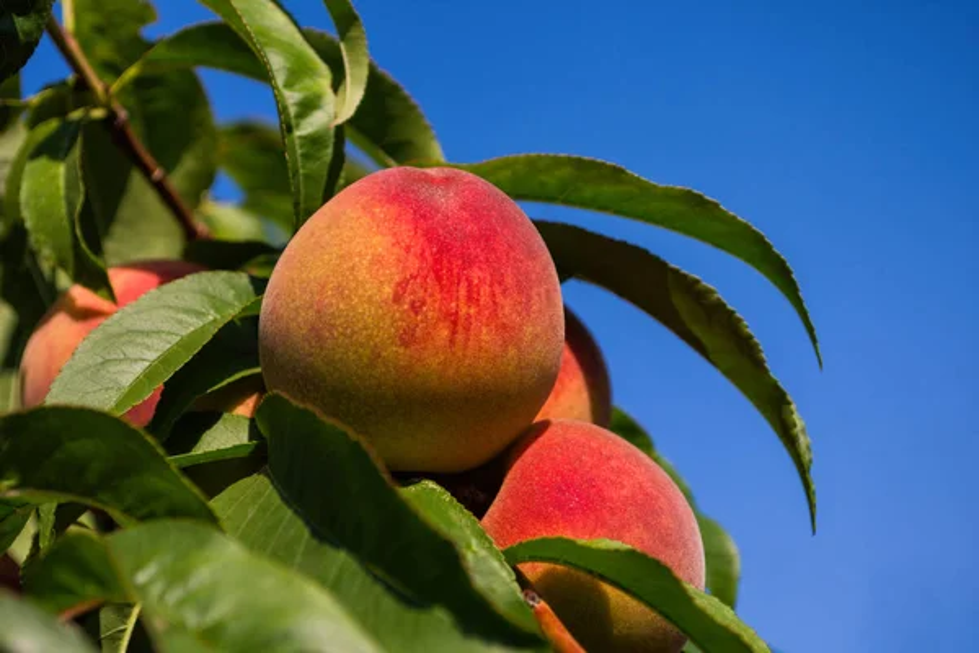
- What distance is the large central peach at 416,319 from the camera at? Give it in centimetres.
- 35.5 centimetres, roughly.
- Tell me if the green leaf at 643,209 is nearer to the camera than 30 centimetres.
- No
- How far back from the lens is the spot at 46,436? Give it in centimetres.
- Roughly 31.6 centimetres.
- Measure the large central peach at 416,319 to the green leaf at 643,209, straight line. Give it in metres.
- I'd say 0.094 metres.
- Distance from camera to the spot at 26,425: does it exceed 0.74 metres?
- No
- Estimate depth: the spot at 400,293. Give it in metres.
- It's 0.356 metres away.
